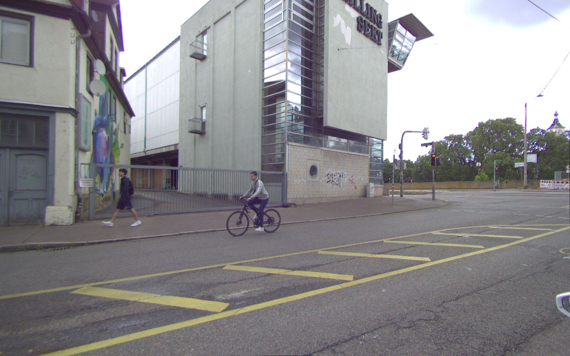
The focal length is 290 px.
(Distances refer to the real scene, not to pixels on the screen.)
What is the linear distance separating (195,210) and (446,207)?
12.7 meters

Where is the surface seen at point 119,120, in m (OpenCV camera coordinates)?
(-11.22, -3.80, 19.52)

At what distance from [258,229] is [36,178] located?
736 cm

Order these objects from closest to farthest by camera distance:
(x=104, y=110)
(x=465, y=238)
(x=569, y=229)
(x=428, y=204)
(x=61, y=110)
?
(x=465, y=238)
(x=569, y=229)
(x=61, y=110)
(x=104, y=110)
(x=428, y=204)

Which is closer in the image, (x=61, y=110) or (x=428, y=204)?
(x=61, y=110)

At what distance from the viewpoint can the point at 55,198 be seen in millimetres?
9349

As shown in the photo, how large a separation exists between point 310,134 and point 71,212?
13.4m

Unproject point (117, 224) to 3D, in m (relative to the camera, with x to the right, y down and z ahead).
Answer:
(-5.53, 1.37, 9.51)

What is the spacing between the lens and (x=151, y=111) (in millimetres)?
36703

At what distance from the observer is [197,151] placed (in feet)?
82.4

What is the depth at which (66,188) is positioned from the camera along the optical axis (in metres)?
9.58

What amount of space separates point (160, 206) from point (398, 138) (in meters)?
20.6

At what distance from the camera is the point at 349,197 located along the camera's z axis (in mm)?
20834

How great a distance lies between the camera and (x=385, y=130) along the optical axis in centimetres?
2426

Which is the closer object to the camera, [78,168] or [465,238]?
[465,238]

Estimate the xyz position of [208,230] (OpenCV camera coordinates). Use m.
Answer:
(-2.47, 1.52, 9.23)

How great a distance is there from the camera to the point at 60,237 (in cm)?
754

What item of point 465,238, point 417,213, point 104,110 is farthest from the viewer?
point 104,110

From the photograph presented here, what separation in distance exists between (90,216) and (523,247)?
507 inches

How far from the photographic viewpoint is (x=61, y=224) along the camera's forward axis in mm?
8955

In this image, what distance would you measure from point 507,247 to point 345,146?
1616cm

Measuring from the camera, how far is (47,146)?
365 inches

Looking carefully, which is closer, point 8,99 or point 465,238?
point 465,238
